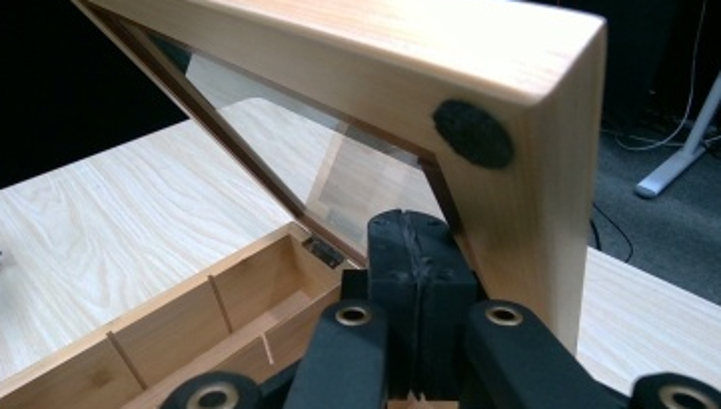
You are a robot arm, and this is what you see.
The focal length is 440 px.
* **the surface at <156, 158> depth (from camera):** 59.5 cm
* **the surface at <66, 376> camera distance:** 26.1 cm
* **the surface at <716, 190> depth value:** 149.5 cm
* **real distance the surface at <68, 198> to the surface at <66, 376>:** 34.2 cm
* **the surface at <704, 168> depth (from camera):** 160.8 cm
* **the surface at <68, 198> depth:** 53.1 cm
